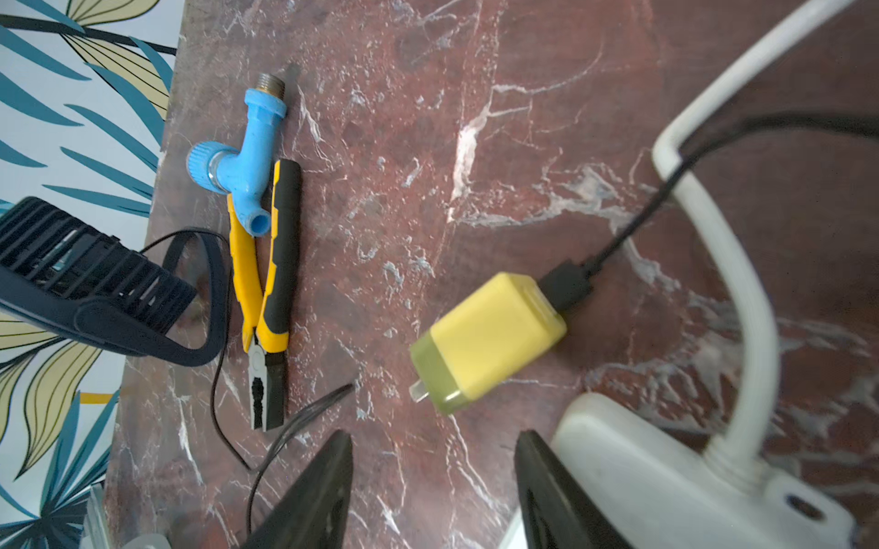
Question: Calculate the tool-frame translation, excluding approach, that aligns the gripper with the yellow plug at x=505, y=325. [centimetres]
Answer: 2.1 centimetres to the right; 3.3 centimetres up

Question: How much further along its pointing direction must the tool tip go to reach the level of the yellow plug at x=505, y=325, in centimetres?
Answer: 1.4 centimetres

